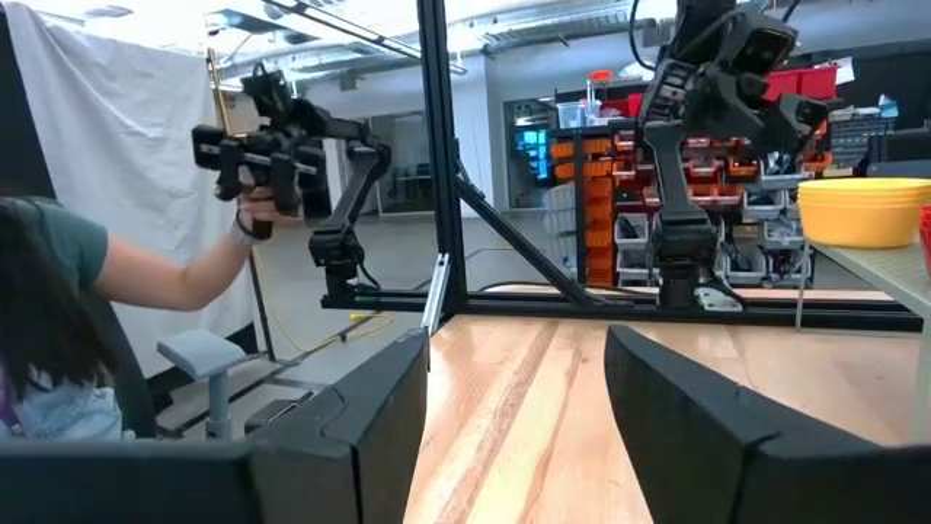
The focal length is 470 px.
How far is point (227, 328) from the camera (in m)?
2.522
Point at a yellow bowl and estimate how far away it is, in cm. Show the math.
Pixel: (877, 226)
Edge pixels: (858, 246), (859, 207)
Apparent size = √((859 - 858)² + (246 - 207)²) = 39 px
Real size ≈ 4.1 cm
Depth = focal length · real size / apparent size = 470 · 4.1 / 39 = 49.4 cm
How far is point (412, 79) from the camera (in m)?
4.979
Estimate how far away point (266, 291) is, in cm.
294.2
